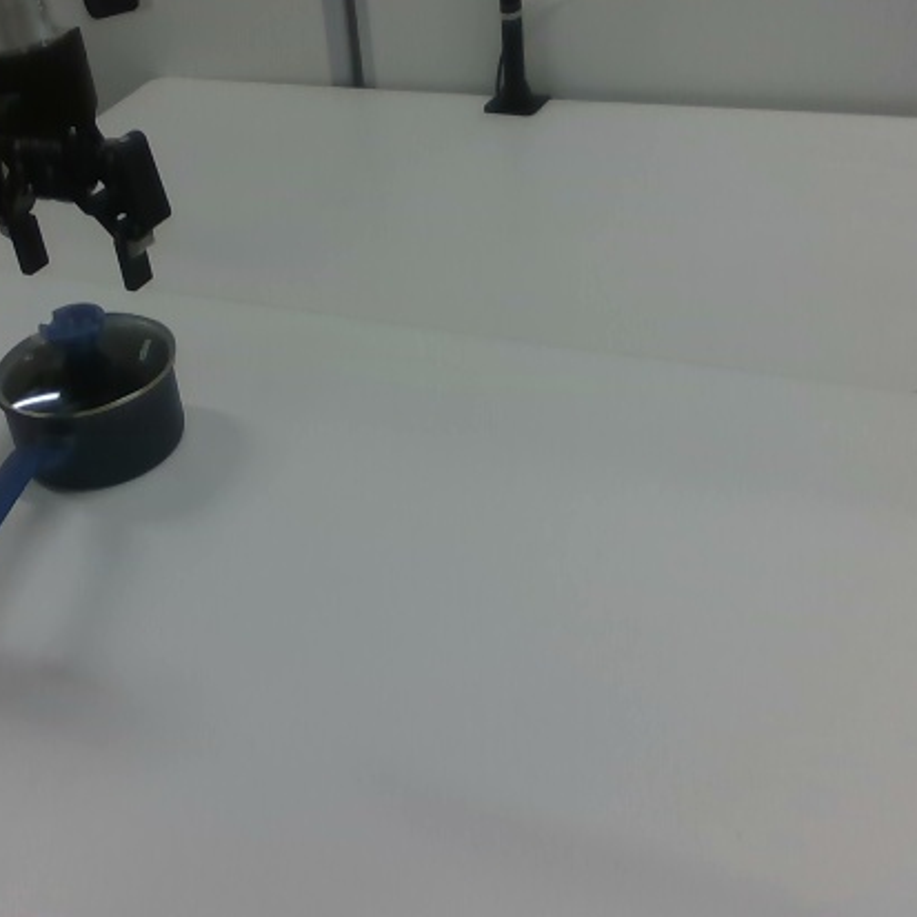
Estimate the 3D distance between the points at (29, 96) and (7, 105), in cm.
1.5
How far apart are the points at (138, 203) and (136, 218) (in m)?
0.01
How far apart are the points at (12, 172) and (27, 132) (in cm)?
5.3
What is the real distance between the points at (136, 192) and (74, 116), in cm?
5.9
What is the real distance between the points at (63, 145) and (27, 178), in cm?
4.5
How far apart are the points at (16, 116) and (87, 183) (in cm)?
6.3
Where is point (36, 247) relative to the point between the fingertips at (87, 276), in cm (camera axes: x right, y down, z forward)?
-3.8, -2.1, 1.6
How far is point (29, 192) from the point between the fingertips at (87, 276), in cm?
6.9
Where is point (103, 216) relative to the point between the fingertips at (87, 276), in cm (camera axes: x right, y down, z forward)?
2.0, -3.3, -5.7
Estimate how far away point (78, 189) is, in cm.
84.0
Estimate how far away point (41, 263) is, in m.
0.93
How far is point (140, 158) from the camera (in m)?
0.83
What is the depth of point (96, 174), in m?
0.85
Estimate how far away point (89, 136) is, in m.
0.83
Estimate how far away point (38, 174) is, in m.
0.86
